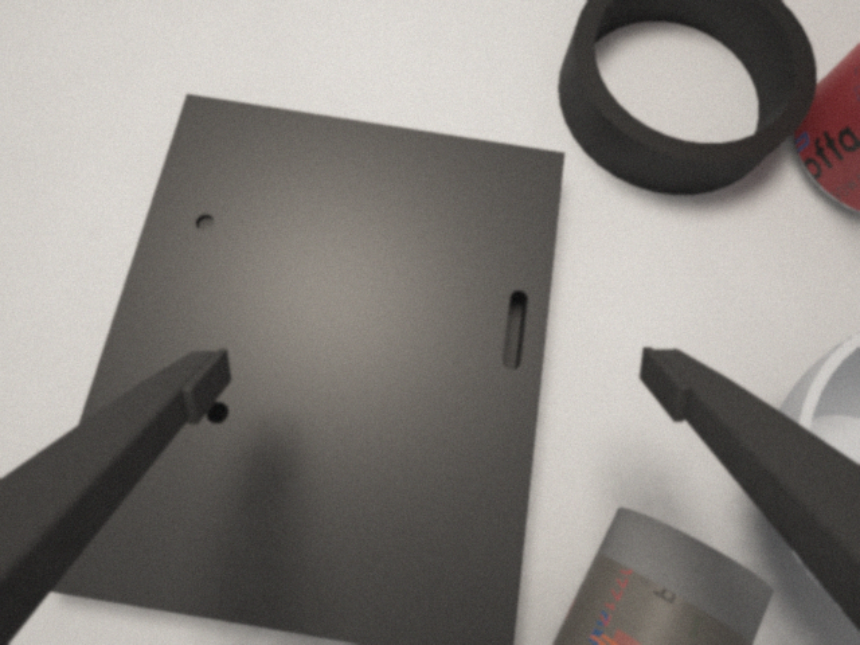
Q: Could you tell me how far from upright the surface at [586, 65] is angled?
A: Roughly 90 deg.
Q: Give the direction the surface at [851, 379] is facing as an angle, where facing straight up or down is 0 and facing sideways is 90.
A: Roughly 60 deg.
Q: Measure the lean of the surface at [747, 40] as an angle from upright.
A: Roughly 0 deg.
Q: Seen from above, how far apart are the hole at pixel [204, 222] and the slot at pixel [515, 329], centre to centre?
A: Roughly 4.4 inches.
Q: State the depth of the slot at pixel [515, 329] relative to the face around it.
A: Roughly 0.5 inches.
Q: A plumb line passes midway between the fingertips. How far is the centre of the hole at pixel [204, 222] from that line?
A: Roughly 3.8 inches.
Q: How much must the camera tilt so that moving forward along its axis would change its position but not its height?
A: Roughly 74 deg.
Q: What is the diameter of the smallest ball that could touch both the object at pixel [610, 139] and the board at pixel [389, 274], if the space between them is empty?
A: Roughly 0.6 inches.
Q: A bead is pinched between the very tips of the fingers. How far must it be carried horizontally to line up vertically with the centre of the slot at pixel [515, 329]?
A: Roughly 1.4 inches.
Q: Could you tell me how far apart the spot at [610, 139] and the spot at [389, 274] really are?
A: Roughly 3.8 inches.
